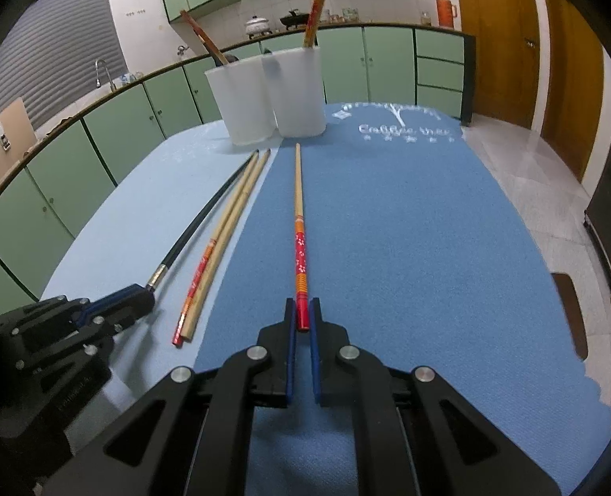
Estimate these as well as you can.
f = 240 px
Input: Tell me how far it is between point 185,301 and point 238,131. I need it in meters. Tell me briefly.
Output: 0.255m or so.
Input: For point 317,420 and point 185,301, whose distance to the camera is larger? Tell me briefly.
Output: Looks like point 185,301.
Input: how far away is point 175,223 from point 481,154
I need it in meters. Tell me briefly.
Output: Straight line: 1.630m.
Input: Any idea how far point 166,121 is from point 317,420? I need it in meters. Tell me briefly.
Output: It's about 1.861m.
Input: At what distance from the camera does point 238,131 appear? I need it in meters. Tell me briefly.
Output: The camera is 0.305m from point 238,131.
